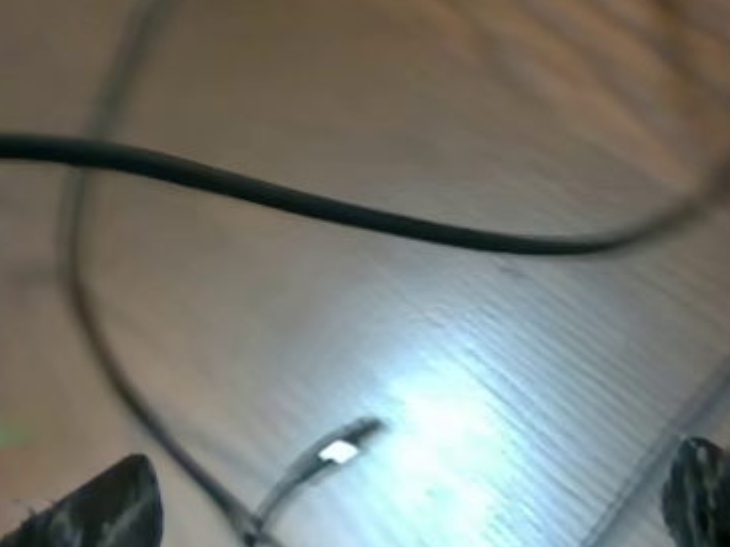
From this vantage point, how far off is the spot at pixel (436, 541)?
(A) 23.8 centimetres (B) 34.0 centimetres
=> A
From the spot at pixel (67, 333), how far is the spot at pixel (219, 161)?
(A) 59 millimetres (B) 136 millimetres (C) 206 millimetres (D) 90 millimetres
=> B
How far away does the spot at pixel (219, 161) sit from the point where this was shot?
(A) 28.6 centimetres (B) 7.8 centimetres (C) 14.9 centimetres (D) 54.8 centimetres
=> A
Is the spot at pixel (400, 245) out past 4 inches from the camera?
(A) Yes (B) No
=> A
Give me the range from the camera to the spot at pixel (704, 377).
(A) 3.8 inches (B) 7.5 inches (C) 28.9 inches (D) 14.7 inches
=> B
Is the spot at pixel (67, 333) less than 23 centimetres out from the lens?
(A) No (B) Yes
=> A
